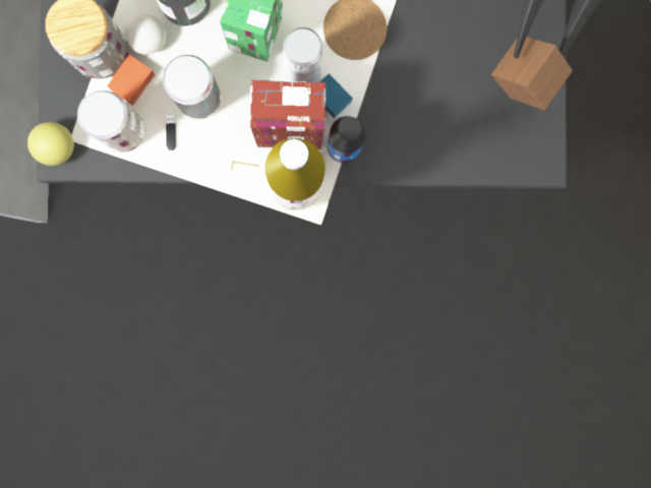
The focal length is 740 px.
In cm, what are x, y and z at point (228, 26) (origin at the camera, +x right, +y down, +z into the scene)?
(-13.1, -29.3, 99.9)

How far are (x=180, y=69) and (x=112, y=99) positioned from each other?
98 millimetres

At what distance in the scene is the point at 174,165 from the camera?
1102 mm

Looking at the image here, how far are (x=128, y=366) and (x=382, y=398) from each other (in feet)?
2.176

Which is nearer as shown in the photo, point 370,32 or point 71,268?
point 370,32

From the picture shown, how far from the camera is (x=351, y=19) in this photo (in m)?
1.116

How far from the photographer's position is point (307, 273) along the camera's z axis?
1932mm

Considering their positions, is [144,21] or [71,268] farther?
[71,268]

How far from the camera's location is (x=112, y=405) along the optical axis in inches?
74.90

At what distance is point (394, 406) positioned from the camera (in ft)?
6.319

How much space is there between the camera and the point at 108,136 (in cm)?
98.1

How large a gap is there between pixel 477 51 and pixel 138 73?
508 millimetres

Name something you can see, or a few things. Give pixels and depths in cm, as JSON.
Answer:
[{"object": "box", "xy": [287, 112], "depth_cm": 94.9}, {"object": "coaster", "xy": [354, 28], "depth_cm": 111.5}, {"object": "block", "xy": [532, 73], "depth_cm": 94.8}, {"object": "bottle", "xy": [346, 138], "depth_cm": 96.8}]

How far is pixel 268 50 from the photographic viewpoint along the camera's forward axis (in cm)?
107.5

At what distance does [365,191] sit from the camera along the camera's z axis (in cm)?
194.5

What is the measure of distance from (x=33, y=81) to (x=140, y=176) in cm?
87.8

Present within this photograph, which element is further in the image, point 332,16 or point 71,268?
point 71,268

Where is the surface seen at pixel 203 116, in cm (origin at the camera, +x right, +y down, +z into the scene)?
(-17.8, -18.7, 108.1)
